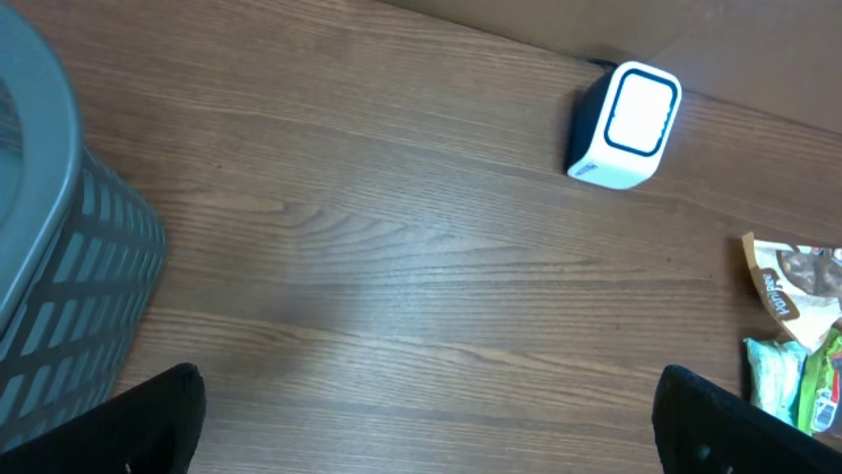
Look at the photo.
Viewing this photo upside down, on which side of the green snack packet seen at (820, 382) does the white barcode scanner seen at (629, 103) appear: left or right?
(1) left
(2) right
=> 2
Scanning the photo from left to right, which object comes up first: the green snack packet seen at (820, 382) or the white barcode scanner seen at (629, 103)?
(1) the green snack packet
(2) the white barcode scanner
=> 2
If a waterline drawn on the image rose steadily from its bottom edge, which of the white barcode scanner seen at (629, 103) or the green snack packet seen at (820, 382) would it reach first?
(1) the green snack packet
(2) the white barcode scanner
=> 1
